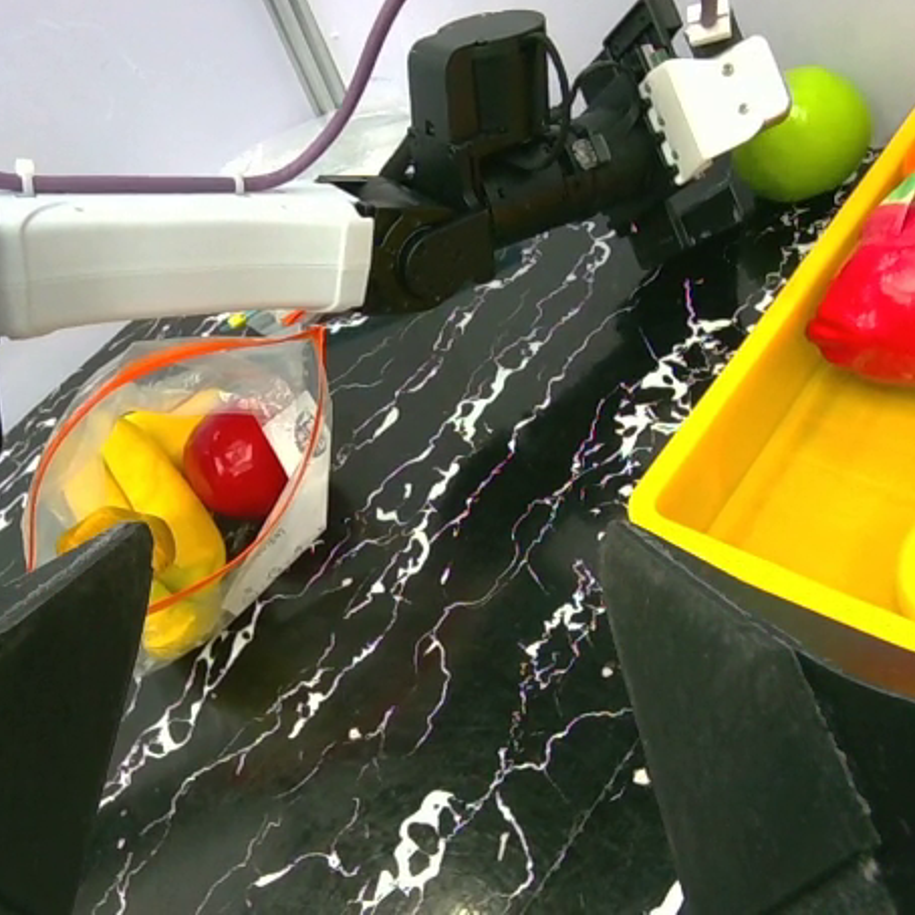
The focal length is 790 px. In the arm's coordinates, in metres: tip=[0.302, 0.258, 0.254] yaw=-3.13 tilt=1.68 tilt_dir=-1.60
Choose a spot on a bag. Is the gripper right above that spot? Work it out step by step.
Bag: pixel (198, 436)
Going straight down, the gripper lands at: (604, 906)
Gap right in the image ≈ -0.184 m
Gap up in the image ≈ 0.261 m
Image right, in the arm's axes = (cos(yaw), sin(yaw)) = (cos(-3.13), sin(-3.13)) = (-1.000, -0.012)
Image up, in the arm's axes = (-sin(yaw), cos(yaw)) = (0.012, -1.000)
Move = gap right × image right + gap up × image up = -0.184 × (-1.000, -0.012) + 0.261 × (0.012, -1.000) = (0.187, -0.259) m
Goal = tip + move = (0.302, 0.258) + (0.187, -0.259) = (0.489, -0.001) m
Length of the move = √(0.187² + (-0.259)²) = 0.319 m
Lined up (within 0.02 m)? 0.319 ≥ 0.02, so no
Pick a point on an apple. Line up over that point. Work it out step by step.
Apple: pixel (234, 470)
Going straight down, the gripper lands at: (604, 906)
Gap right in the image ≈ -0.160 m
Gap up in the image ≈ 0.233 m
Image right, in the arm's axes = (cos(yaw), sin(yaw)) = (cos(-3.13), sin(-3.13)) = (-1.000, -0.012)
Image up, in the arm's axes = (-sin(yaw), cos(yaw)) = (0.012, -1.000)
Move = gap right × image right + gap up × image up = -0.160 × (-1.000, -0.012) + 0.233 × (0.012, -1.000) = (0.163, -0.231) m
Goal = tip + move = (0.302, 0.258) + (0.163, -0.231) = (0.465, 0.027) m
Length of the move = √(0.163² + (-0.231)²) = 0.283 m
Lined up to begin with (within 0.02 m)? 0.283 ≥ 0.02, so no
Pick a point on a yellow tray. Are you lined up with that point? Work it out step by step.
Yellow tray: pixel (799, 476)
Going straight down, the gripper lands at: (604, 906)
Gap right in the image ≈ 0.133 m
Gap up in the image ≈ 0.174 m
Image right, in the arm's axes = (cos(yaw), sin(yaw)) = (cos(-3.13), sin(-3.13)) = (-1.000, -0.012)
Image up, in the arm's axes = (-sin(yaw), cos(yaw)) = (0.012, -1.000)
Move = gap right × image right + gap up × image up = 0.133 × (-1.000, -0.012) + 0.174 × (0.012, -1.000) = (-0.131, -0.176) m
Goal = tip + move = (0.302, 0.258) + (-0.131, -0.176) = (0.171, 0.082) m
Length of the move = √((-0.131)² + (-0.176)²) = 0.219 m
Lined up (within 0.02 m)? 0.219 ≥ 0.02, so no
